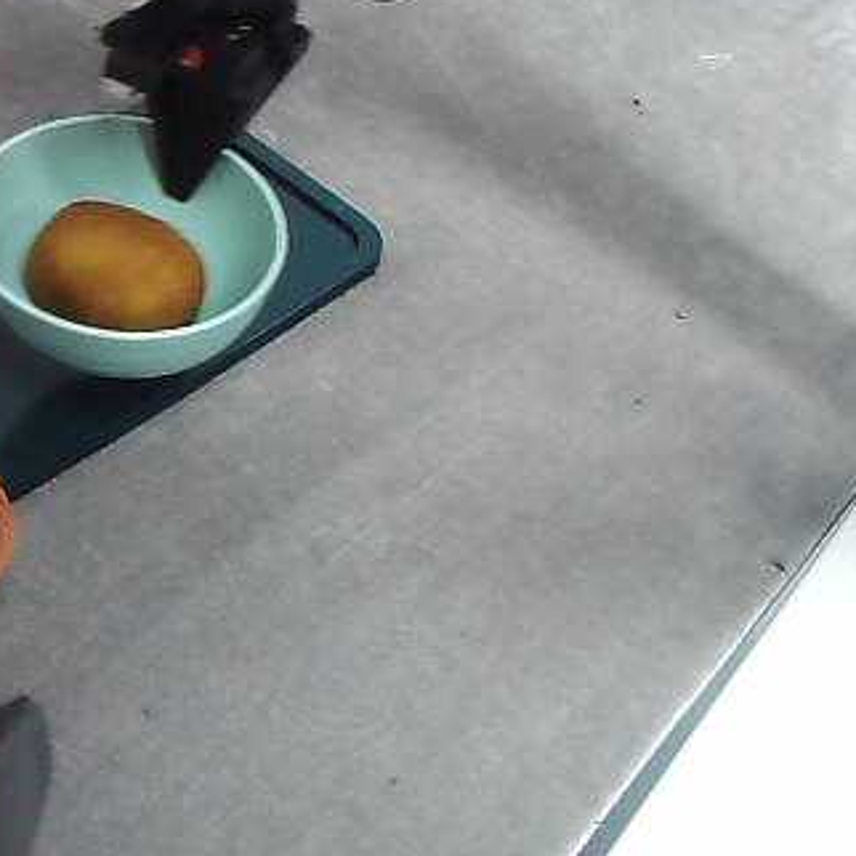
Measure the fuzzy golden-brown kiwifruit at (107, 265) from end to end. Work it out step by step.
Actual span: about 7.4 cm
Opposite edges: (30, 246), (205, 290)
Span in pixels = sqrt((205 - 30)^2 + (290 - 246)^2) = 180 px
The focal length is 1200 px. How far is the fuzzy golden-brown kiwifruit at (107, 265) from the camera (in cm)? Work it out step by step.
Depth = focal length * actual span / span in pixels = 1200 * 7.4 / 180 = 49.3 cm
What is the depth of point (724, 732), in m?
0.484
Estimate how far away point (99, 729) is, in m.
0.428
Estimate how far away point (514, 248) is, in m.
0.656
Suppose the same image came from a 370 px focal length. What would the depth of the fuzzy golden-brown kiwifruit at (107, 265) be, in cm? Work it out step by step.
Depth = focal length * actual span / span in pixels = 370 * 7.4 / 180 = 15.2 cm
